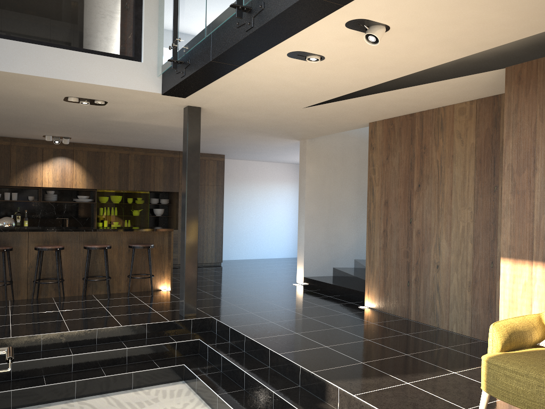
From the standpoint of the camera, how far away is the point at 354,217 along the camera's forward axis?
354 inches

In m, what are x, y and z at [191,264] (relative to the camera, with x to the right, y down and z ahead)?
(-1.04, 0.69, 6.05)

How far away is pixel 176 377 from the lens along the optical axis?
207 inches

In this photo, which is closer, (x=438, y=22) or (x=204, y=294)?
(x=438, y=22)

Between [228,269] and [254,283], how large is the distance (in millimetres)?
2006

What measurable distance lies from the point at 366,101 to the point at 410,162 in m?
1.12

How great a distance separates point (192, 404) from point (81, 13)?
24.2 m

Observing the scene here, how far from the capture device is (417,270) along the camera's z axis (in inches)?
238

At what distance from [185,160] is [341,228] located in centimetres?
392

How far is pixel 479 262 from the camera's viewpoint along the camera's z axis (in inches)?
207

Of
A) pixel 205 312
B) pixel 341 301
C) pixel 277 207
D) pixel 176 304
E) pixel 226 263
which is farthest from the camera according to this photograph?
pixel 277 207

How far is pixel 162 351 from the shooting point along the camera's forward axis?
5460mm

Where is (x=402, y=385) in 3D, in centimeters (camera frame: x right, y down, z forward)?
(106, 141, 383)

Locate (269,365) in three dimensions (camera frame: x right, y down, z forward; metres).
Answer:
(-0.03, 1.55, 4.74)

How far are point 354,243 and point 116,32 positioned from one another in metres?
18.0

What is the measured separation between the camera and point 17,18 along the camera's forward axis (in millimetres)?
24722

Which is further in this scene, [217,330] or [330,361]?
[217,330]

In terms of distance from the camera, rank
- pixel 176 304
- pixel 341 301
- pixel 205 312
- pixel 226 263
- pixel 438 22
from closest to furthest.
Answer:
pixel 438 22 → pixel 205 312 → pixel 176 304 → pixel 341 301 → pixel 226 263

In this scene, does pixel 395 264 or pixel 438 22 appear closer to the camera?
pixel 438 22

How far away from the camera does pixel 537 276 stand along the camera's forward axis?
387 centimetres

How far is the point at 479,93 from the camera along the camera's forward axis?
509 cm

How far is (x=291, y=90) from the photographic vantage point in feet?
16.8

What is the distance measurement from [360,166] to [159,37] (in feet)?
15.9
